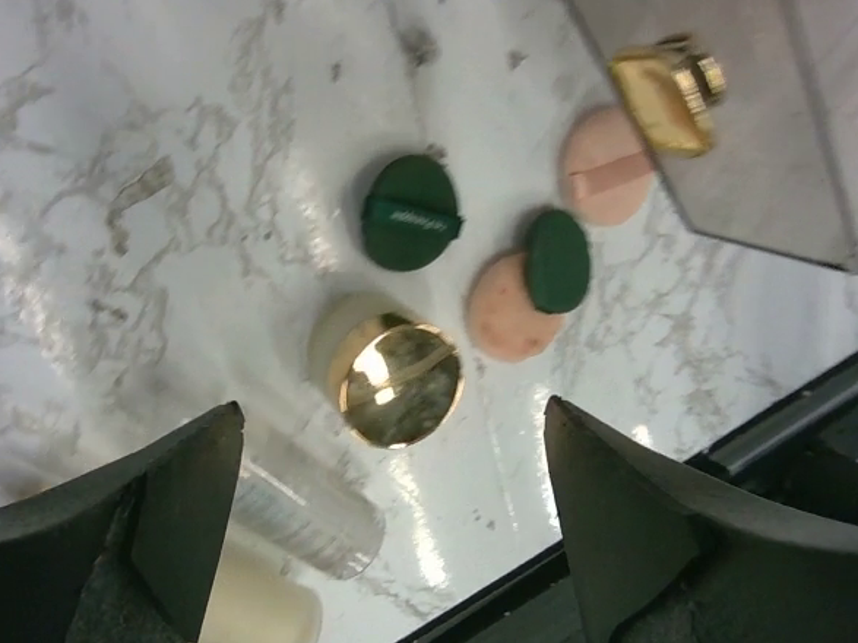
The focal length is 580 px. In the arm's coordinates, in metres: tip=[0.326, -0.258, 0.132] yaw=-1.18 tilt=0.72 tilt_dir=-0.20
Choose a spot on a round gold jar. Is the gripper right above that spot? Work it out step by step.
Round gold jar: at (385, 364)
Spot straight below the gripper: (277, 315)
Gap right in the image ≈ 0.031 m
Gap up in the image ≈ -0.013 m
Image right, in the arm's axes = (cos(yaw), sin(yaw)) = (cos(-1.18), sin(-1.18)) = (0.381, -0.925)
Image up, in the arm's axes = (-sin(yaw), cos(yaw)) = (0.925, 0.381)
Move = gap right × image right + gap up × image up = 0.031 × (0.381, -0.925) + (-0.013) × (0.925, 0.381) = (0.000, -0.034) m
New position = tip + move = (0.326, -0.258) + (0.000, -0.034) = (0.326, -0.292) m
Length of the move = √(0.000² + (-0.034)²) = 0.034 m
Lined up (within 0.02 m)? 0.034 ≥ 0.02, so no
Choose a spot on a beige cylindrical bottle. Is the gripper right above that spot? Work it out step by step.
Beige cylindrical bottle: at (262, 626)
Spot straight below the gripper: (277, 315)
Gap right in the image ≈ -0.024 m
Gap up in the image ≈ -0.136 m
Image right, in the arm's axes = (cos(yaw), sin(yaw)) = (cos(-1.18), sin(-1.18)) = (0.381, -0.925)
Image up, in the arm's axes = (-sin(yaw), cos(yaw)) = (0.925, 0.381)
Move = gap right × image right + gap up × image up = -0.024 × (0.381, -0.925) + (-0.136) × (0.925, 0.381) = (-0.135, -0.030) m
New position = tip + move = (0.326, -0.258) + (-0.135, -0.030) = (0.191, -0.288) m
Length of the move = √((-0.135)² + (-0.030)²) = 0.138 m
Lined up (within 0.02 m)? 0.138 ≥ 0.02, so no
